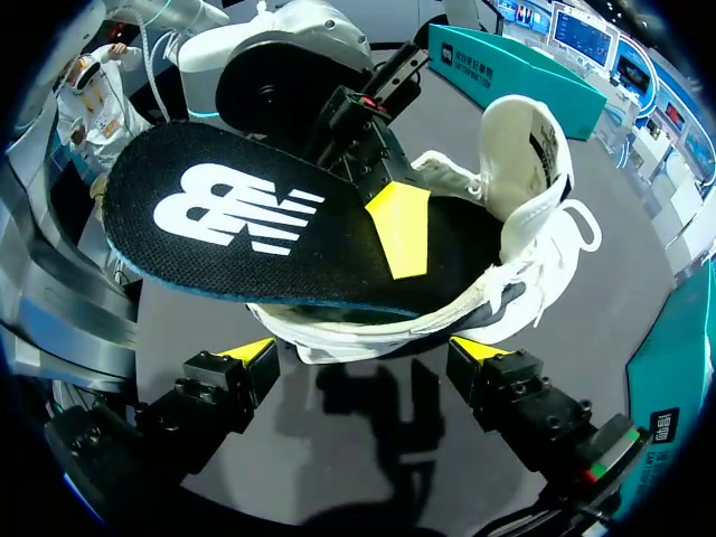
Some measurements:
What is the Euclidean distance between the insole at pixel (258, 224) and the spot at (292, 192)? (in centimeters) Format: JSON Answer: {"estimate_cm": 1.9}
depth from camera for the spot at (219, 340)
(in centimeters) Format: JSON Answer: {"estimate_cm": 19.5}
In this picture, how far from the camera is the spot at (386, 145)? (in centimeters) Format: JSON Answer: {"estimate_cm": 10.1}
